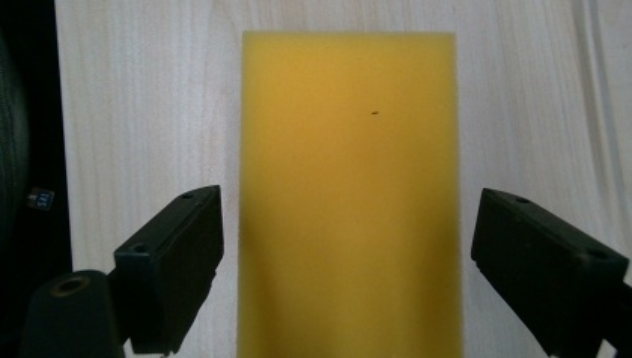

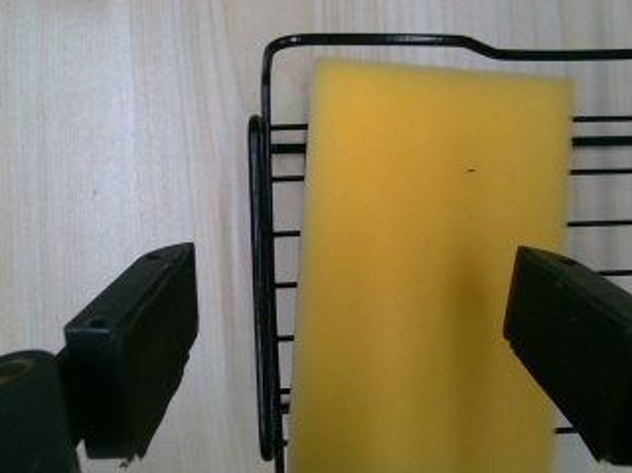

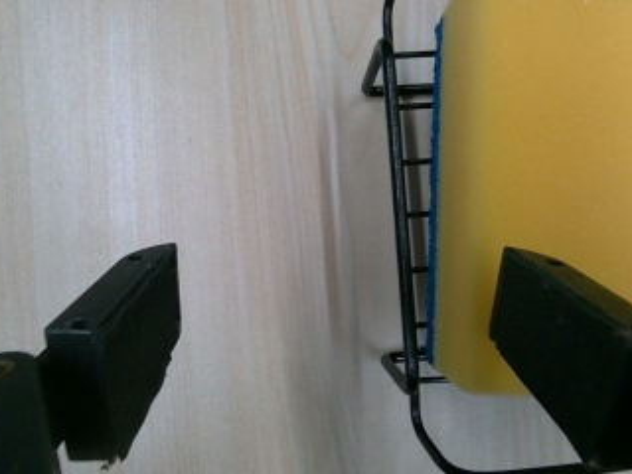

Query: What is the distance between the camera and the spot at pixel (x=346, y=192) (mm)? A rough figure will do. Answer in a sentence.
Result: The camera is 173mm from the spot at pixel (x=346, y=192).
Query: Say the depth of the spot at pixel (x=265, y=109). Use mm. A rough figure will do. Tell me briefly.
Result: Roughly 171mm from the viewpoint.
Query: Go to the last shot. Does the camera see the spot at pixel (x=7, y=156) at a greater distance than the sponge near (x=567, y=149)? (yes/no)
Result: Yes.
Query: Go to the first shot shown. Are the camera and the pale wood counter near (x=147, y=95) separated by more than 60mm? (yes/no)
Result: Yes.
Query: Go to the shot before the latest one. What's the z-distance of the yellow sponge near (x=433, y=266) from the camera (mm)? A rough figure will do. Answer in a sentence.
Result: The depth is 117mm.
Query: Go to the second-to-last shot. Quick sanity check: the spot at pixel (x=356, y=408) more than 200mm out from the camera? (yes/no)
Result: No.
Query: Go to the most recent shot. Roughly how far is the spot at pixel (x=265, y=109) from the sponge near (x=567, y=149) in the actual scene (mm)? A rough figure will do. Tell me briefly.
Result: Roughly 107mm in a straight line.
